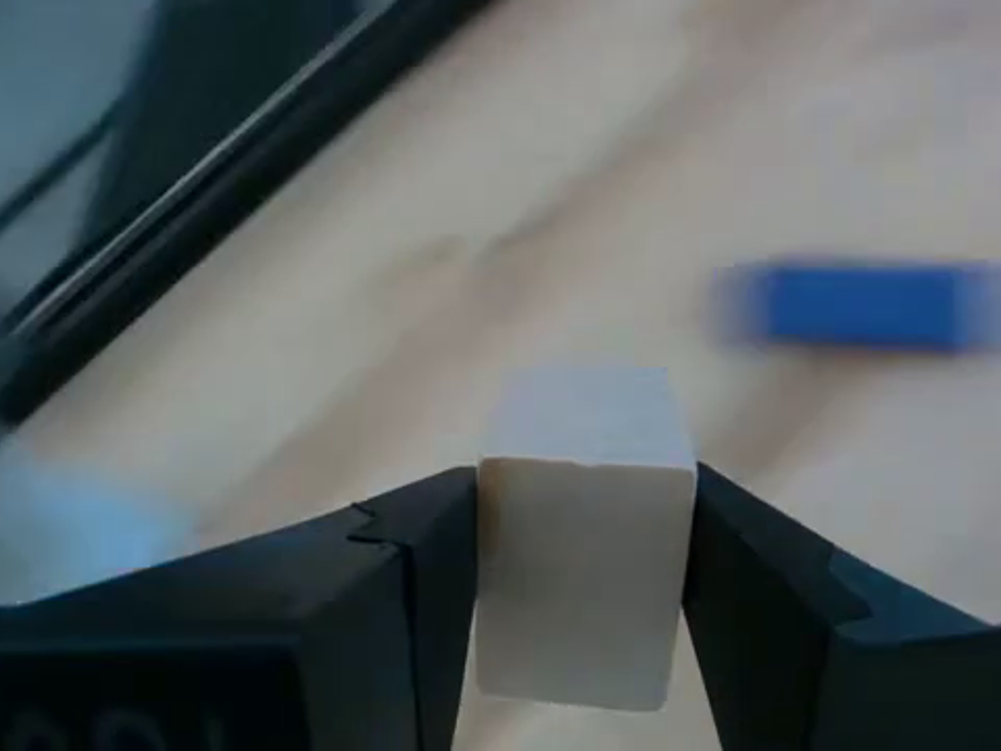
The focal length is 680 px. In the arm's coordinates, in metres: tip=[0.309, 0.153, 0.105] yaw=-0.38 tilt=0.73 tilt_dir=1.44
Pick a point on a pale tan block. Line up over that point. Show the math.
Pale tan block: pixel (587, 530)
Going straight down, the gripper lands at: (569, 500)
Gap right in the picture ≈ 0.004 m
Gap up in the picture ≈ -0.007 m
Picture right, in the arm's axes = (cos(yaw), sin(yaw)) = (cos(-0.38), sin(-0.38)) = (0.929, -0.371)
Picture up, in the arm's axes = (-sin(yaw), cos(yaw)) = (0.371, 0.929)
Move = gap right × picture right + gap up × picture up = 0.004 × (0.929, -0.371) + (-0.007) × (0.371, 0.929) = (0.001, -0.008) m
Target = tip + move = (0.309, 0.153) + (0.001, -0.008) = (0.310, 0.145) m
Distance to move = √(0.001² + (-0.008)²) = 0.008 m
Already lined up (within 0.02 m)? 0.008 < 0.02, so yes
